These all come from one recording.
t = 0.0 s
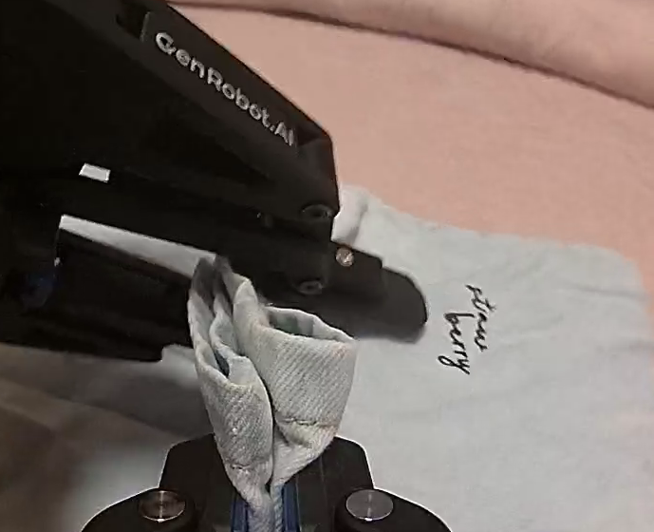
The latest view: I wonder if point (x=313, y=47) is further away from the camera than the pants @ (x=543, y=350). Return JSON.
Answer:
{"estimate": true}
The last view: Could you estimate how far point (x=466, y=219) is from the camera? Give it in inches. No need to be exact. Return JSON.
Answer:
{"estimate_in": 12}
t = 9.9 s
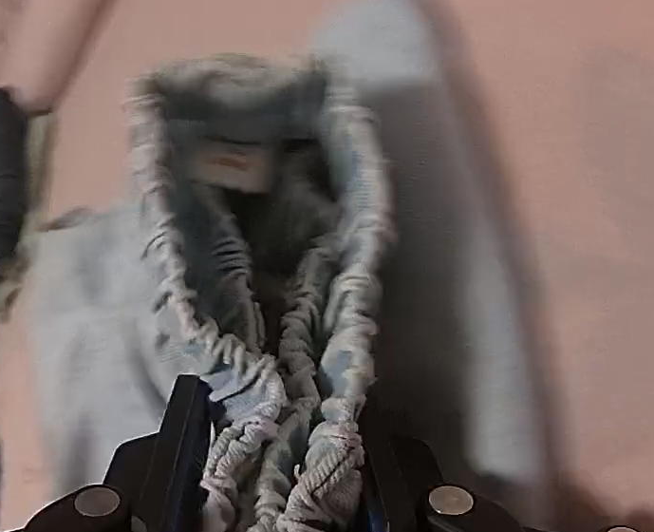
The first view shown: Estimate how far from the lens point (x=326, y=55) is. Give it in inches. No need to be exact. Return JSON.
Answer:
{"estimate_in": 18}
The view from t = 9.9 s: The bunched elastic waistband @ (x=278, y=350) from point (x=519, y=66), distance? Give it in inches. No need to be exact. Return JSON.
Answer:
{"estimate_in": 3}
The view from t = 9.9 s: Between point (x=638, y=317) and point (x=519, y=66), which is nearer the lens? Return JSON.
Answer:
{"estimate": "point (x=638, y=317)"}
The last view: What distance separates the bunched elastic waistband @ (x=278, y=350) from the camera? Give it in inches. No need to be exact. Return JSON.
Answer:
{"estimate_in": 5}
